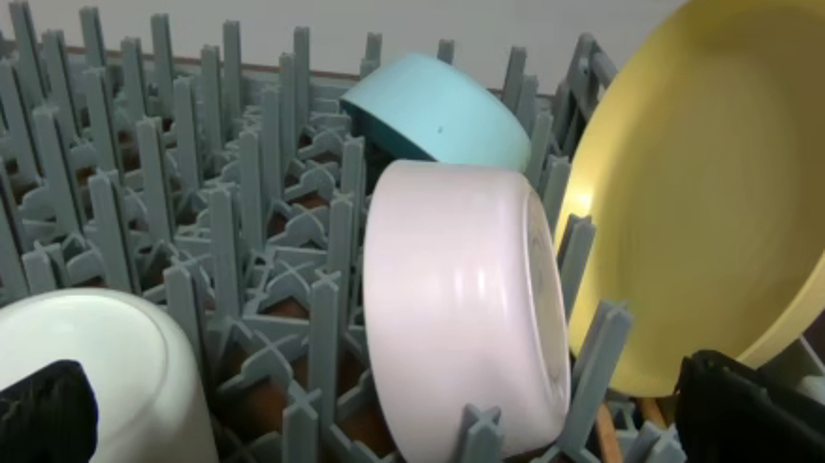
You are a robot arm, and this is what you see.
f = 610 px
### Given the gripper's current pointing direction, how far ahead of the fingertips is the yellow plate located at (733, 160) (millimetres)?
164 millimetres.

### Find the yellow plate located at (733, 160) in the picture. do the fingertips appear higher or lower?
Lower.

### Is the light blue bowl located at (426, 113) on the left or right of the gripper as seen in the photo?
Right.

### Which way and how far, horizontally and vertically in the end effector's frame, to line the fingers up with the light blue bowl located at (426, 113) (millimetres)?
Right 24 millimetres, then down 37 millimetres.

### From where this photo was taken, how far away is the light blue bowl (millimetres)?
308 millimetres.

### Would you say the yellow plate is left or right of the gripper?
Right.

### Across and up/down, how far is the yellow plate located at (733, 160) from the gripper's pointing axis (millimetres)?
Right 151 millimetres, then down 37 millimetres.

